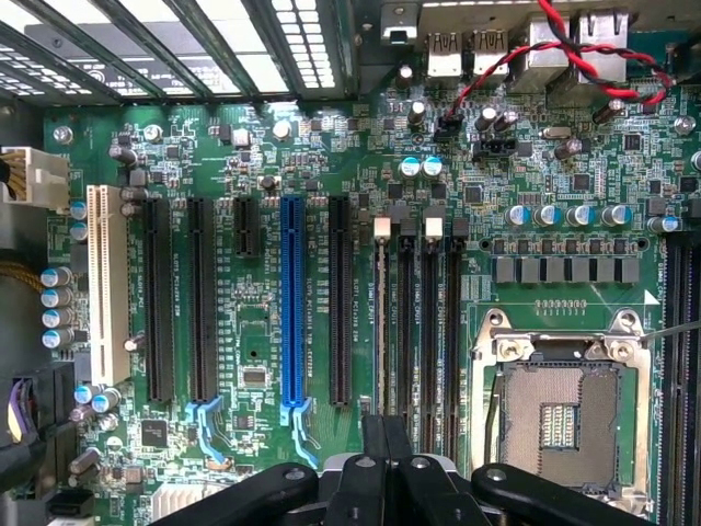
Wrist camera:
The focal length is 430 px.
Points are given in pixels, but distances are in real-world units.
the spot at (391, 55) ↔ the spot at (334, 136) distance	0.041 m.
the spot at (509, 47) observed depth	0.173 m.
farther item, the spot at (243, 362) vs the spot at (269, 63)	The spot at (243, 362).
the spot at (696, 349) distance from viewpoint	0.180 m.
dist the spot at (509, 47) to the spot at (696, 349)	0.148 m.
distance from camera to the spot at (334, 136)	0.189 m.
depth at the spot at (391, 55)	0.182 m.
